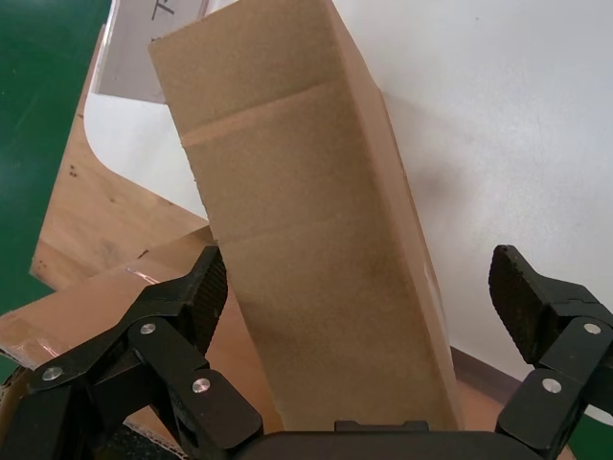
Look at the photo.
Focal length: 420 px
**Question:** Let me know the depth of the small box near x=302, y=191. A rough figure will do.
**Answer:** 12 centimeters.

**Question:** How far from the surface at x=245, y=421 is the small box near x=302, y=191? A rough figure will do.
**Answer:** 7 centimeters.

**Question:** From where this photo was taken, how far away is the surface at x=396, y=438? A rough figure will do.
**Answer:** 7 centimeters.

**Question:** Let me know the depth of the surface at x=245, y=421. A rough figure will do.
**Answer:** 8 centimeters.

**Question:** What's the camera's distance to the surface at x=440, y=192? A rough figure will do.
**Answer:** 25 centimeters.

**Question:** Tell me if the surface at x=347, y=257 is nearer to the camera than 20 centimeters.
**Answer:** Yes.

